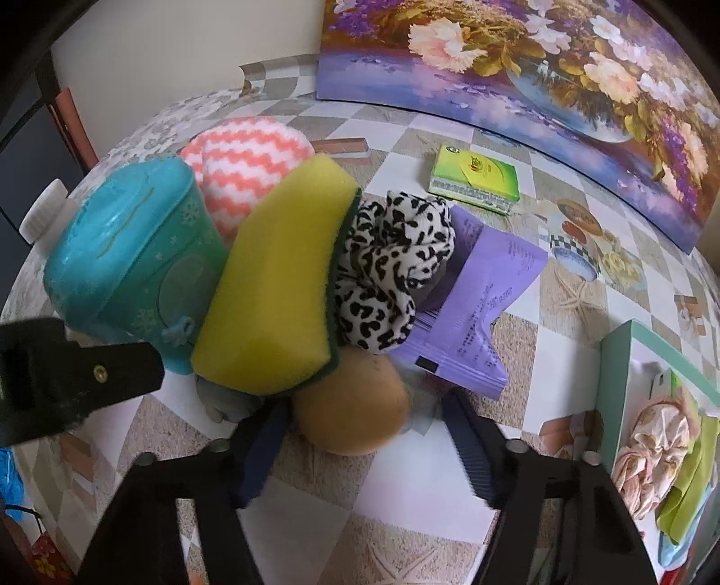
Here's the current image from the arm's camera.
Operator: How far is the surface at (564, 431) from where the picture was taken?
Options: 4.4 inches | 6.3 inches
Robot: 4.4 inches
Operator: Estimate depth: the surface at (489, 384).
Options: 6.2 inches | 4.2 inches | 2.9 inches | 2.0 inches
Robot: 4.2 inches
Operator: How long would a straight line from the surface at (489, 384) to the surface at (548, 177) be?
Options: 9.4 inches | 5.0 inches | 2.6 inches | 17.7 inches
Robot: 9.4 inches
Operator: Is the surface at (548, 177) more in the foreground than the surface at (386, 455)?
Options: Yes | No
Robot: No
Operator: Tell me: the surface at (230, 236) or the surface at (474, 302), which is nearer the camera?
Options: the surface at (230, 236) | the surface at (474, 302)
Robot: the surface at (474, 302)
